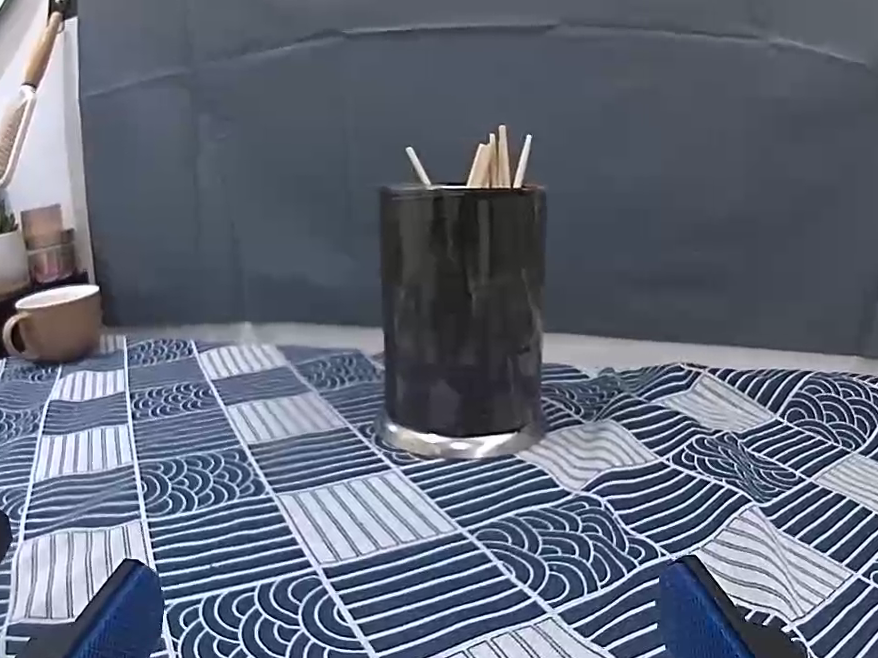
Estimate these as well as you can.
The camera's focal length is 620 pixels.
[request] Sliding the camera sideways to get the tan mug out of the shot quickest, which way should it move, right or left?
[A] left
[B] right
[reply] B
[request] If the centre marker had to be moved to sit on the tan mug, should the marker go left or right?
[A] left
[B] right
[reply] A
